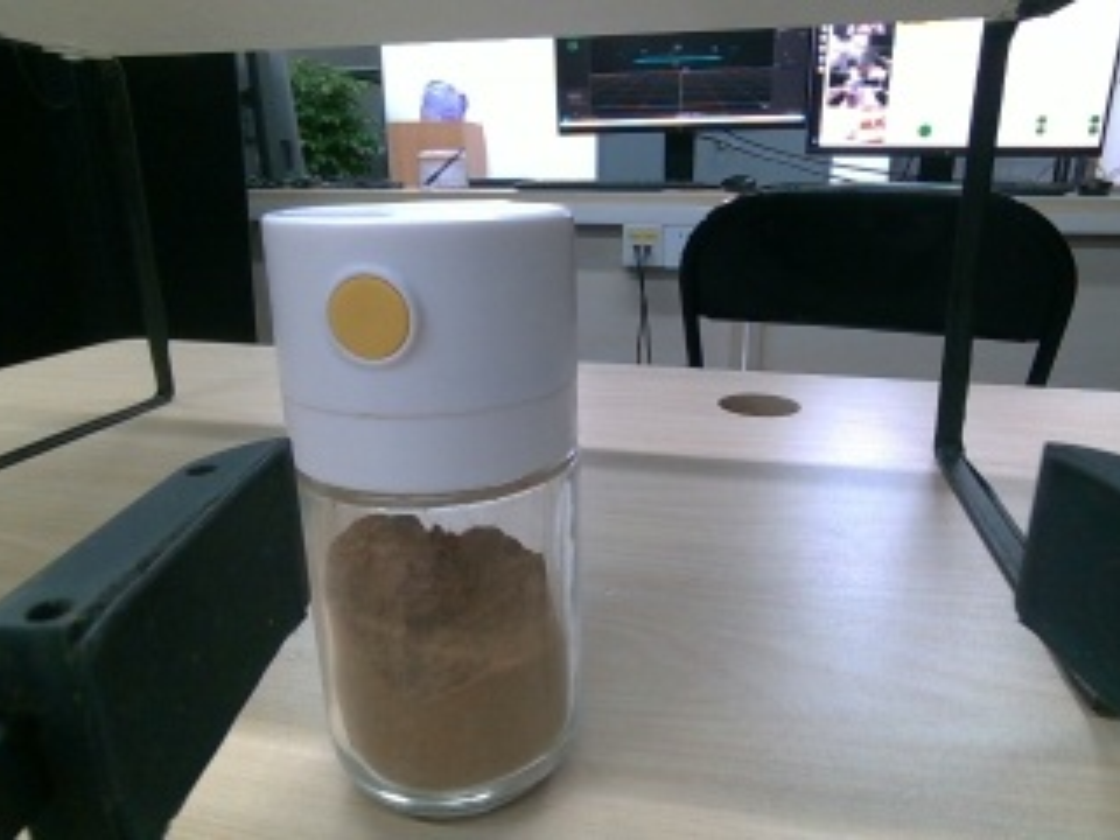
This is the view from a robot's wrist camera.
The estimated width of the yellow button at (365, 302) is 1.3 centimetres.
